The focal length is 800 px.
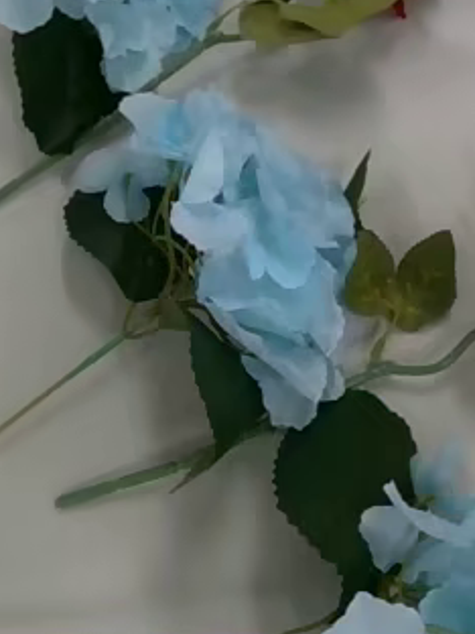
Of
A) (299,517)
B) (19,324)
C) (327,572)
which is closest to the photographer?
(299,517)

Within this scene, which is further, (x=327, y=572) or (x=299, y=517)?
(x=327, y=572)

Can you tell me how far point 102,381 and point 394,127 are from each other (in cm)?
20.6

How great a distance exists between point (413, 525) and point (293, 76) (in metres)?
0.265

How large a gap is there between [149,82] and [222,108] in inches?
4.67

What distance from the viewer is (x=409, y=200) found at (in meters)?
0.414

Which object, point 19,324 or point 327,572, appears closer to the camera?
point 327,572

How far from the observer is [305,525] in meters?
0.299

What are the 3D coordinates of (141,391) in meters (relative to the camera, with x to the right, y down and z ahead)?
(-0.048, 0.036, 0.400)

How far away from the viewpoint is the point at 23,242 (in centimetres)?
44.3

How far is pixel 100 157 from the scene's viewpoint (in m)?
0.400

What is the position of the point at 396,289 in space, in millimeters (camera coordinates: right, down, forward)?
(76, -14, 387)

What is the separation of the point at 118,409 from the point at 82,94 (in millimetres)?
183

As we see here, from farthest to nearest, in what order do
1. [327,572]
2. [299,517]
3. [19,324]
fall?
[19,324] → [327,572] → [299,517]

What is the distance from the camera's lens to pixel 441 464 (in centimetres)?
33.1

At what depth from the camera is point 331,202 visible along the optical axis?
1.176ft

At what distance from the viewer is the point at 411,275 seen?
38.4 cm

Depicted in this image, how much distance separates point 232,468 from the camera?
14.94 inches

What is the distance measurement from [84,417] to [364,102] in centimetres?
22.7

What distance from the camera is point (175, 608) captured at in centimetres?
36.2

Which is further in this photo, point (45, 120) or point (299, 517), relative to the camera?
point (45, 120)

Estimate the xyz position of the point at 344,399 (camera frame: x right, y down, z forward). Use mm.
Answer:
(46, 35, 352)

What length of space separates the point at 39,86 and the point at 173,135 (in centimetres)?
13.5
